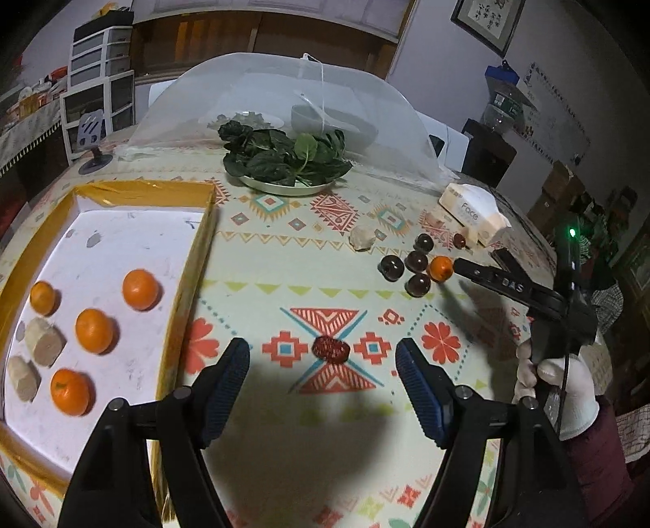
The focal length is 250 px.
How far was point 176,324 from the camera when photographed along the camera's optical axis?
0.490ft

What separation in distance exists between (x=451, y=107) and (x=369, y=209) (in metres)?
1.52

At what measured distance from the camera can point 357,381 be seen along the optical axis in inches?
7.59

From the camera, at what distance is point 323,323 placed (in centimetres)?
22.3

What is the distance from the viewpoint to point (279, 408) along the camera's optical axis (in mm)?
163

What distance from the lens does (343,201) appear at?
0.37 metres

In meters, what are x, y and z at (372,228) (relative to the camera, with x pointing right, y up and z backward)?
(0.068, 0.065, -0.340)

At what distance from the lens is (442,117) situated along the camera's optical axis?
1277mm

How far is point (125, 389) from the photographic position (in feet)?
0.42

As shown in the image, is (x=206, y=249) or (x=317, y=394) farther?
(x=206, y=249)

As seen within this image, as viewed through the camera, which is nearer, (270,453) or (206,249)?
(270,453)

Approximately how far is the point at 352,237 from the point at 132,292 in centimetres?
24.2

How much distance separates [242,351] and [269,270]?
0.15 meters

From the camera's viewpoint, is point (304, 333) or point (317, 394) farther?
point (304, 333)

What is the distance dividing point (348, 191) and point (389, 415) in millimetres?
335

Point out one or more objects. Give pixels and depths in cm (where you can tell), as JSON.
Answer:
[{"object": "red date", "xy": [330, 349], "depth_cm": 19.0}, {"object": "mesh food cover", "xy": [260, 98]}, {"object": "plums", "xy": [418, 260], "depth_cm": 28.9}, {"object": "yellow-rimmed tray", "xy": [195, 260], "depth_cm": 19.2}]

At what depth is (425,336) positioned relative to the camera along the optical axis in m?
0.24

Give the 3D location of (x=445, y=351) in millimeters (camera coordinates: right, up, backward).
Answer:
(130, -80, -234)
